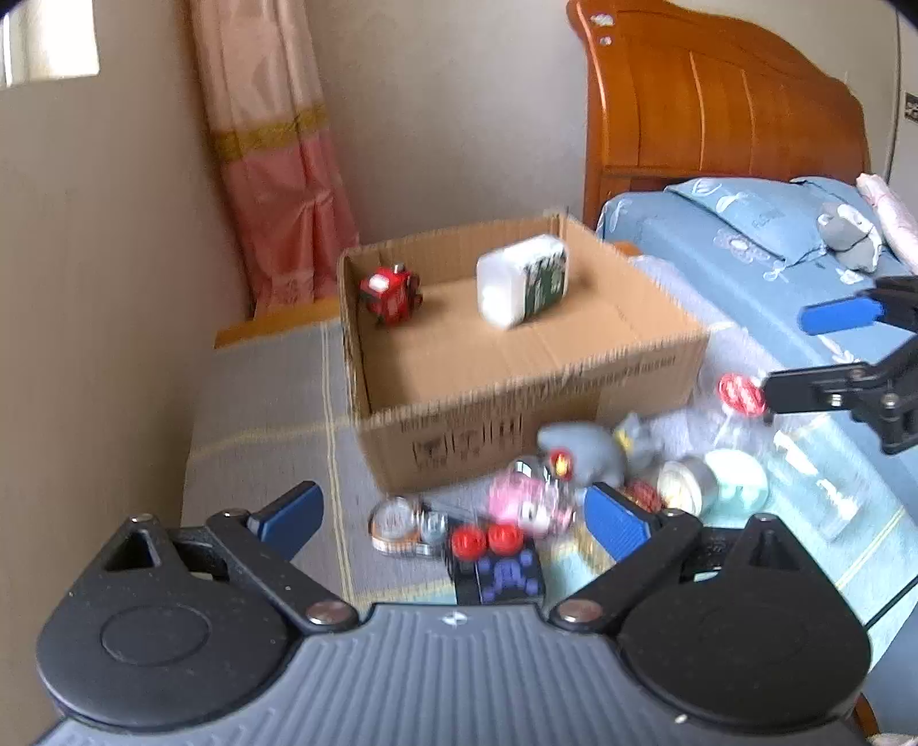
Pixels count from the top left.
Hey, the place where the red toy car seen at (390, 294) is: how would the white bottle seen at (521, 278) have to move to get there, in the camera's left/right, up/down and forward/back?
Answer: 113mm left, 11mm down, 14mm forward
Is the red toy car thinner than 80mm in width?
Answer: Yes
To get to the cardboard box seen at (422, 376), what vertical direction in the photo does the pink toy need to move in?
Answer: Up
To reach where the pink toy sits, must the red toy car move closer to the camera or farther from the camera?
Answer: Closer
